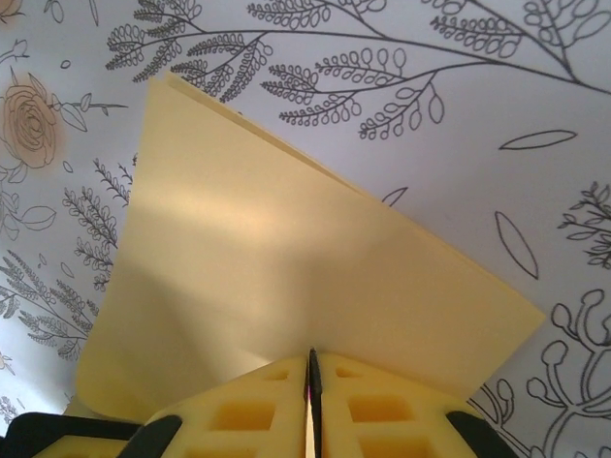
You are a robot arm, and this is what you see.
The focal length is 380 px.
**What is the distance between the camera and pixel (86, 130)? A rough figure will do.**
11 cm.

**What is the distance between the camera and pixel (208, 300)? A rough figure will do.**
10 cm.

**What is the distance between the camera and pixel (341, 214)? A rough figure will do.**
8 cm.

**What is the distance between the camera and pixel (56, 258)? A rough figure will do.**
13 cm.

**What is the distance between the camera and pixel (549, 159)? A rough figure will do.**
6 cm.

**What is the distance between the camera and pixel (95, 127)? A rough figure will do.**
11 cm.

